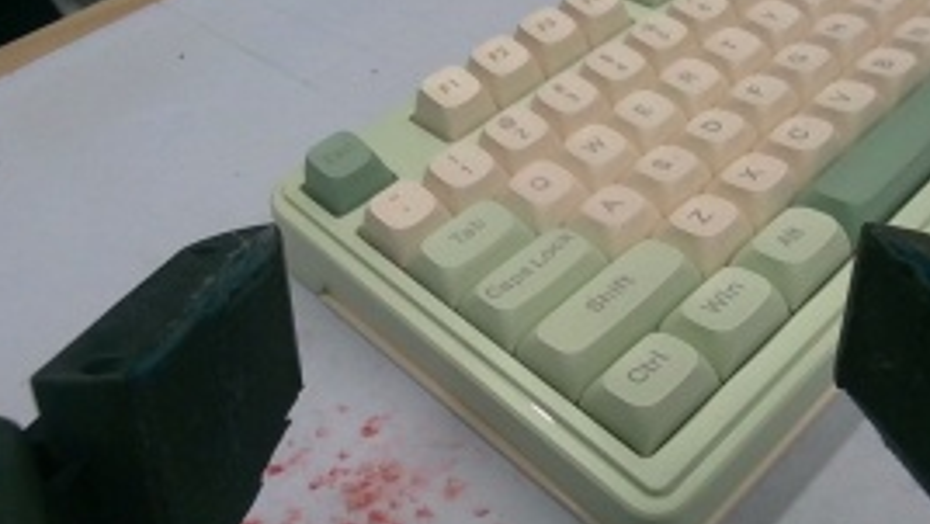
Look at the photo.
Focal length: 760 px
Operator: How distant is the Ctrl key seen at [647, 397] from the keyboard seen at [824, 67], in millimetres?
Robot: Approx. 117 millimetres.
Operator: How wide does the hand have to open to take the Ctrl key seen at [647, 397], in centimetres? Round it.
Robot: Approx. 2 centimetres.
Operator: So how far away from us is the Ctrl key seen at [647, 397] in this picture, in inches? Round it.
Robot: Approx. 6 inches.
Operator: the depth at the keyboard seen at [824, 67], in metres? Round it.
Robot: Approx. 0.20 metres.
